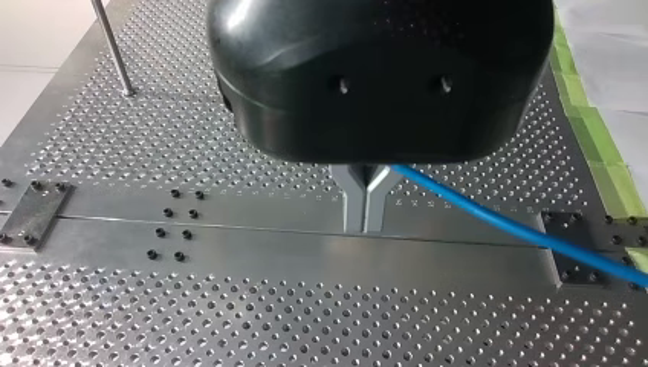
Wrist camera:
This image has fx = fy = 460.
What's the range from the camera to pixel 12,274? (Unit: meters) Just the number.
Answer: 0.500
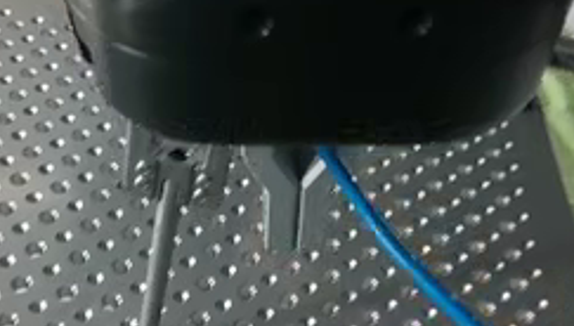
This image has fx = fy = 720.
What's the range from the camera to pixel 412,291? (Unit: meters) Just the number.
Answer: 0.360
